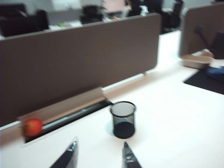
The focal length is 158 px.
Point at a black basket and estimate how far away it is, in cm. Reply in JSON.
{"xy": [123, 118], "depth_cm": 50.5}
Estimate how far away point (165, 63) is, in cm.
112.1
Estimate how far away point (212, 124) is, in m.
0.566
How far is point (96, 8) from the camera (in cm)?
346.3
